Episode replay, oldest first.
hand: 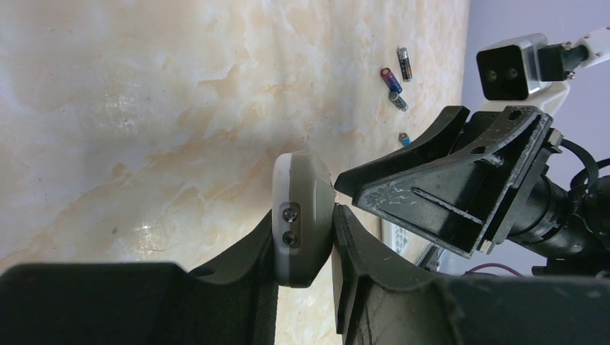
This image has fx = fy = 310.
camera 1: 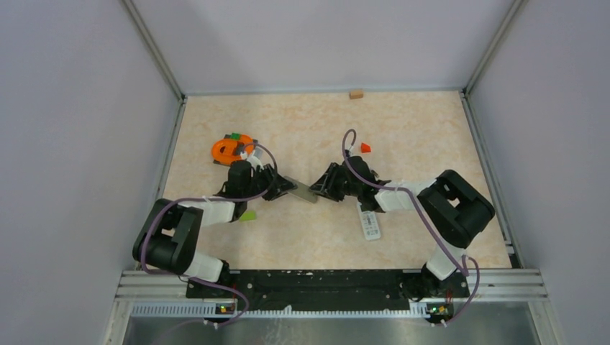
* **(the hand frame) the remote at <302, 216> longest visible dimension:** 4.7 centimetres
